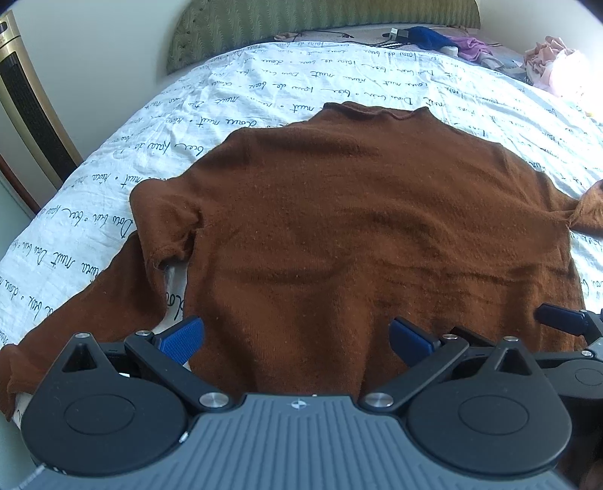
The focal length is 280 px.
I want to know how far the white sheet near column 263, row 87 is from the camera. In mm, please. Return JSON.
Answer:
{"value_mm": 426}
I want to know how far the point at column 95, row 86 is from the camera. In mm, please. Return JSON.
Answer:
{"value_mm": 659}
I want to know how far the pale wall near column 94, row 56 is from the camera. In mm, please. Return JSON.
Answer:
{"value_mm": 579}
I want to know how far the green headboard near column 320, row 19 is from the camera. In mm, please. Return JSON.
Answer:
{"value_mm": 879}
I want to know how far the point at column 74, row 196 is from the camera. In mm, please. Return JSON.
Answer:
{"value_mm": 313}
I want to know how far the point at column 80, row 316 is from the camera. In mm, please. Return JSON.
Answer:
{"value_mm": 216}
